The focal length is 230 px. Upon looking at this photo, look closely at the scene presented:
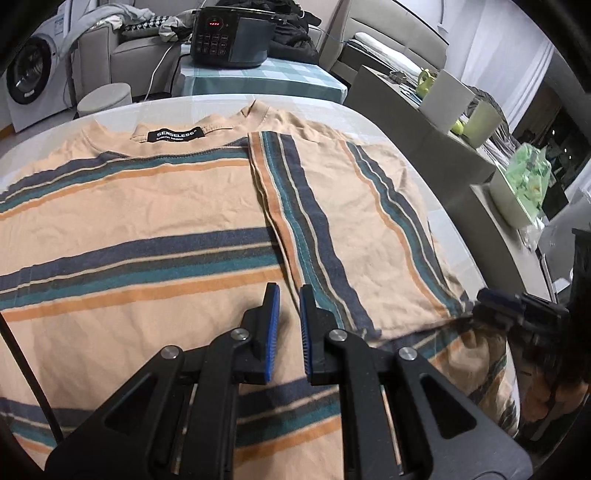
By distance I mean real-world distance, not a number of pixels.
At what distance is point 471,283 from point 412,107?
452mm

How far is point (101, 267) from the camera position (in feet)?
0.360

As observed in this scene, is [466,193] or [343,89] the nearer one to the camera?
[466,193]

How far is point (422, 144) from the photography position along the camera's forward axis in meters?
0.436

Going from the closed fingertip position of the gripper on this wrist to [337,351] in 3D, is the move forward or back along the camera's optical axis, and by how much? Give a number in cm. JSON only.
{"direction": "back", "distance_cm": 5.9}

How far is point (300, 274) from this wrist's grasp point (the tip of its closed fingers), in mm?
22

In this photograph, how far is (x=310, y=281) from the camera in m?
0.149

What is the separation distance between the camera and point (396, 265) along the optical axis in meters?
0.175

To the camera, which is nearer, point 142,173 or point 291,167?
point 142,173

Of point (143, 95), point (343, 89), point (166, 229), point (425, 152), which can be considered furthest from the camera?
point (143, 95)

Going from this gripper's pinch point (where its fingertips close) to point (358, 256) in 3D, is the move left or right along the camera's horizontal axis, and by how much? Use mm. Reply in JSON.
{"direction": "right", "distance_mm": 53}

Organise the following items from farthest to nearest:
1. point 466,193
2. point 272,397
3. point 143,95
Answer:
1. point 143,95
2. point 466,193
3. point 272,397

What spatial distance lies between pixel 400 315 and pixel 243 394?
0.124m

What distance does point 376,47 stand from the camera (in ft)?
5.148

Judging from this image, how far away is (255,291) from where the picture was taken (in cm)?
13.6

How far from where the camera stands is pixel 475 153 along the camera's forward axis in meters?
0.456

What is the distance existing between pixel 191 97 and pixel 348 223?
0.260 metres

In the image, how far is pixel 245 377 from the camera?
6.4 centimetres

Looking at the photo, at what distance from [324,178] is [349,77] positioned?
7.501 ft

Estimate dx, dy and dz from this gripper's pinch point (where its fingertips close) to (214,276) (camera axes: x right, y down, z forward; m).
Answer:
(-0.046, -0.009, 0.003)

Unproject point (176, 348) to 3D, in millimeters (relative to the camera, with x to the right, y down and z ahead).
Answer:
(-39, 39, 65)

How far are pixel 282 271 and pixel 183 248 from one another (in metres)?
0.067

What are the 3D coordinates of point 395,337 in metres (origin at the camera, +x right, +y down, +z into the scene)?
(0.078, 0.076, 0.143)

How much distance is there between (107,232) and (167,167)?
76mm

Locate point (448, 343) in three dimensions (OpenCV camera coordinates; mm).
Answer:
(146, 100, 153)

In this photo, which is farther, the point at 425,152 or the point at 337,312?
the point at 425,152

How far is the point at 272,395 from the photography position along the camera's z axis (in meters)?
0.104
